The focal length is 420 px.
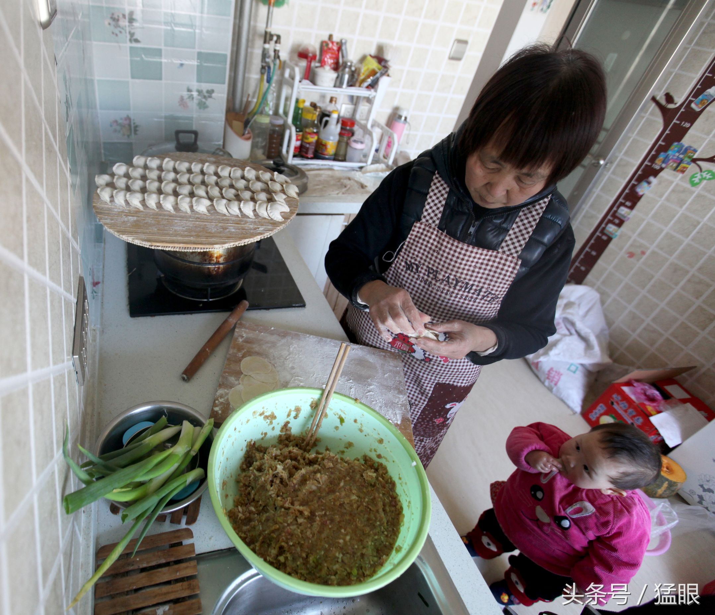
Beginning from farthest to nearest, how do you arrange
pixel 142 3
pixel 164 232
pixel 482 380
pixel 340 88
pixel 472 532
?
pixel 482 380
pixel 340 88
pixel 472 532
pixel 142 3
pixel 164 232

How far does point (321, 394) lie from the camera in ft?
2.43

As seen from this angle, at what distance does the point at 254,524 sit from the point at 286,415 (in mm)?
179

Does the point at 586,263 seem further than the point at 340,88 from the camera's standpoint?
Yes

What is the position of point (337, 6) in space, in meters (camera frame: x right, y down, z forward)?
(-0.09, -1.31, 1.84)

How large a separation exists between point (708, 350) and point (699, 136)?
112 centimetres

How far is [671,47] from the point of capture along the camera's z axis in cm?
211

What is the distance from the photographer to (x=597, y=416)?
2342 mm

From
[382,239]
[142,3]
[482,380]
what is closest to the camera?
[382,239]

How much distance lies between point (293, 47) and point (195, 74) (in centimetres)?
66

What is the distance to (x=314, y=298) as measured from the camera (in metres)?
1.18

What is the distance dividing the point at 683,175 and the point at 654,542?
1.85 metres

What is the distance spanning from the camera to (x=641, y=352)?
98.3 inches

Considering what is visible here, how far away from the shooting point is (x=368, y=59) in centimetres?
198

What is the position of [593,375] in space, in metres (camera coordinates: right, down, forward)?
(1.44, 0.42, 2.58)

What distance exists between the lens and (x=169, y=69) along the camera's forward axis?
4.59 feet

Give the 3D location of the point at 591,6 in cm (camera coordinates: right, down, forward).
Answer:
(118, -152, 213)

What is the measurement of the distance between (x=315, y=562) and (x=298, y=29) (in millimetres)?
2037

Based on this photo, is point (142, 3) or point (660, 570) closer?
point (142, 3)

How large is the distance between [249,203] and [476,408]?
1.78 m

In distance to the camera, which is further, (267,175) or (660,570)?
(660,570)

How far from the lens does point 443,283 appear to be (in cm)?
105

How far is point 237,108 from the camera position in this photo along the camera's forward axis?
1.88 m
